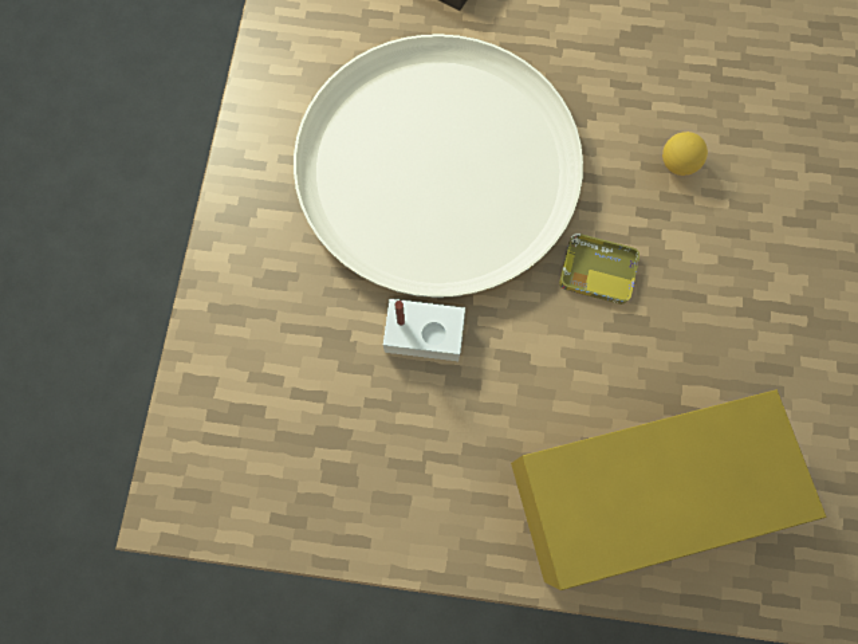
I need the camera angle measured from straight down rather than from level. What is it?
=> 15 degrees
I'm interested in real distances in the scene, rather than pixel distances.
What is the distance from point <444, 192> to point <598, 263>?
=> 158 millimetres
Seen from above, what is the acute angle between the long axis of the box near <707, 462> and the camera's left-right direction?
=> 14 degrees
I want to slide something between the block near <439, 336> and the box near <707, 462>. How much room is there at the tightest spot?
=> 99 millimetres
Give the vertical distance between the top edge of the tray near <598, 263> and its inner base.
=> 8 millimetres
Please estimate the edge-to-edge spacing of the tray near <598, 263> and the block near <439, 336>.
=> 93 millimetres
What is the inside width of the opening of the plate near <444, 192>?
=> 263 millimetres
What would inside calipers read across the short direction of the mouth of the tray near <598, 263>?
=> 50 millimetres
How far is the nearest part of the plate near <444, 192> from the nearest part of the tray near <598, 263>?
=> 12 millimetres
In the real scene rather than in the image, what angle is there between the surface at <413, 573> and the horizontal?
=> 0 degrees
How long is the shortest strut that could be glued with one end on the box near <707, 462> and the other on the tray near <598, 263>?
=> 112 millimetres
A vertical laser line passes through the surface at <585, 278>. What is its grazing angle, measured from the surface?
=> 90 degrees
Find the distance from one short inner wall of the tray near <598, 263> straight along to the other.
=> 61 millimetres
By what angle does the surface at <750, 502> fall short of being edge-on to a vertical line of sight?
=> 90 degrees
